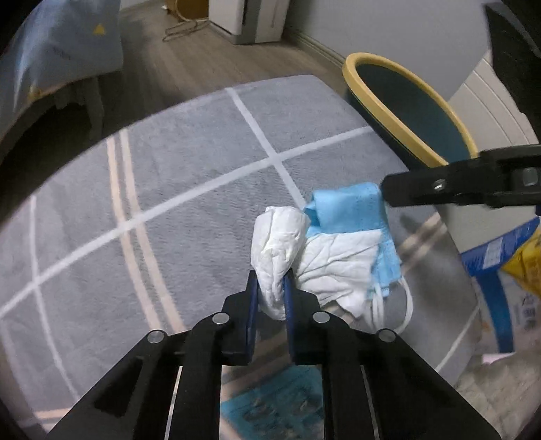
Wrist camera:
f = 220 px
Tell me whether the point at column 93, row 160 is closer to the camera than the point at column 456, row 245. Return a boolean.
true
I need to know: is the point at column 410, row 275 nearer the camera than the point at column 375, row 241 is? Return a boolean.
false
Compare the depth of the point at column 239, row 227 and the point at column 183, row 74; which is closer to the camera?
point at column 239, row 227
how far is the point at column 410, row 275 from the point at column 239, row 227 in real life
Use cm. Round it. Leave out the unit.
14
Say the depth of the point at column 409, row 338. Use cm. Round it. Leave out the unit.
13
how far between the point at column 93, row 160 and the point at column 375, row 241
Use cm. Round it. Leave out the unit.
24
